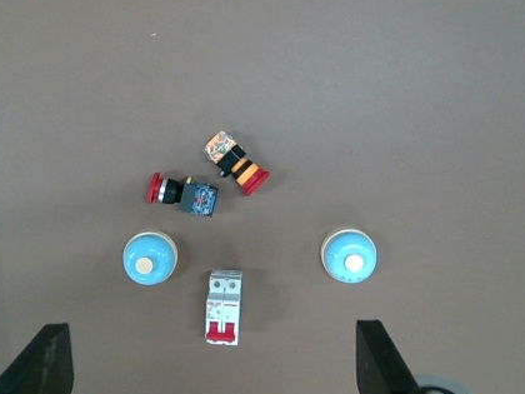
Does the TCP fall short of the white circuit breaker after 28 cm along its heading? Return a boolean. -> True
Is the gripper lined up with the white circuit breaker to within 5 cm? Return a boolean. -> False
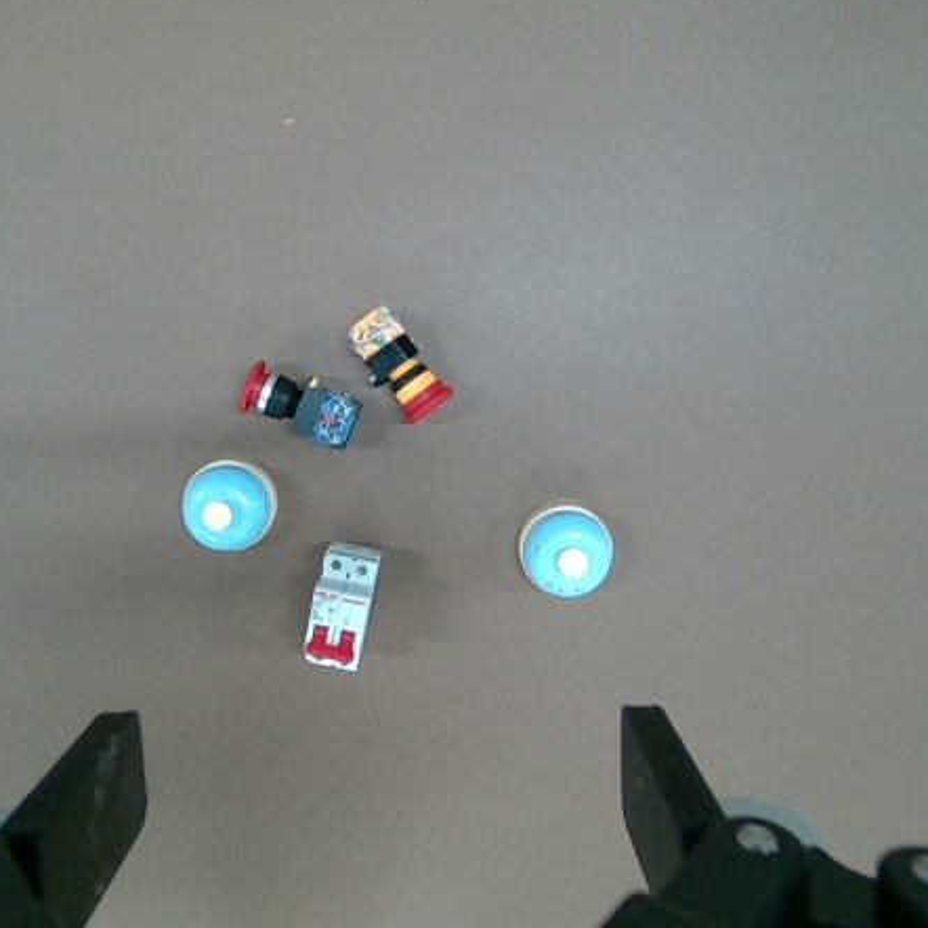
Does the TCP fall short of the white circuit breaker after 19 cm along its heading? Return a boolean. -> True
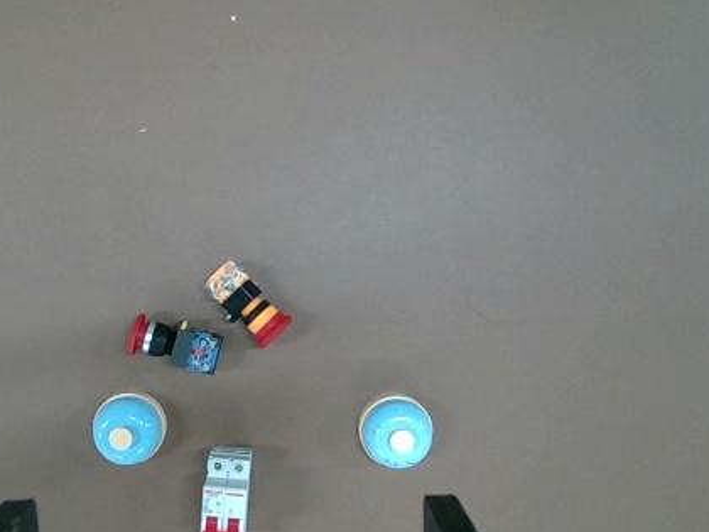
Does the TCP fall short of the white circuit breaker after 52 cm along its heading? Return a boolean. -> False
